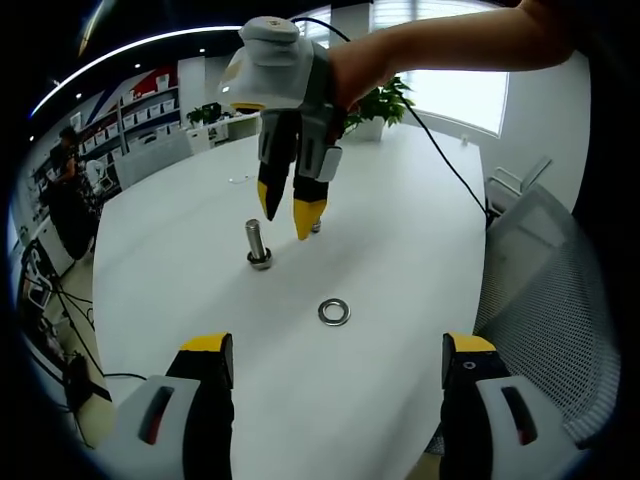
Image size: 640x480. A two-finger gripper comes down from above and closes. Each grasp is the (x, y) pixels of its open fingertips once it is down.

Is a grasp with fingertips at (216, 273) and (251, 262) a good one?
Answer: No

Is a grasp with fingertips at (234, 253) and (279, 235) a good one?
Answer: Yes

